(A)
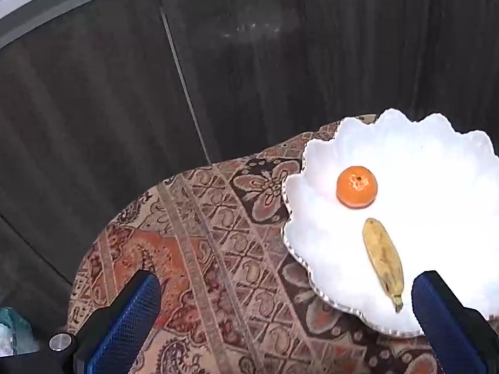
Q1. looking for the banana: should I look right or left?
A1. right

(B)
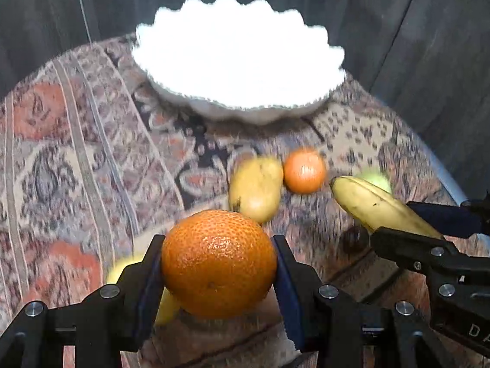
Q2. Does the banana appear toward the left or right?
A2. right

